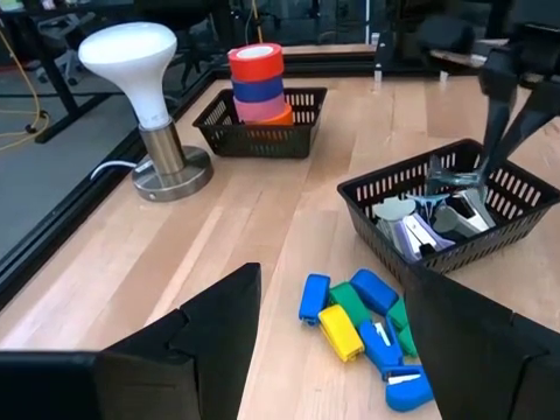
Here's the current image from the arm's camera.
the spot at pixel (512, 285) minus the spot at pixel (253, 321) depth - 8.1 in.
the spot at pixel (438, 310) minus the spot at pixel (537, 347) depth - 0.9 in.
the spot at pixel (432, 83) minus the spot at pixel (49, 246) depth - 8.1 in.
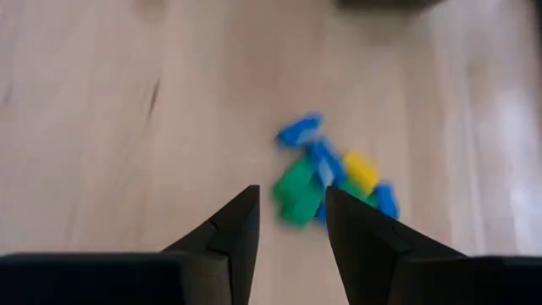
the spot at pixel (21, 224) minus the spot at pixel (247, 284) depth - 3.5 in.
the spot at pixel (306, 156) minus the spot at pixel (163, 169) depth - 1.3 in.
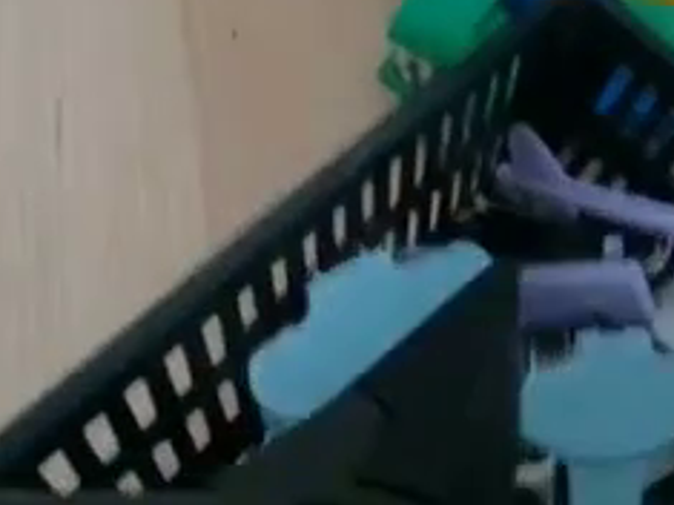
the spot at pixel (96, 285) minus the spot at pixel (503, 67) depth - 1.1 in.
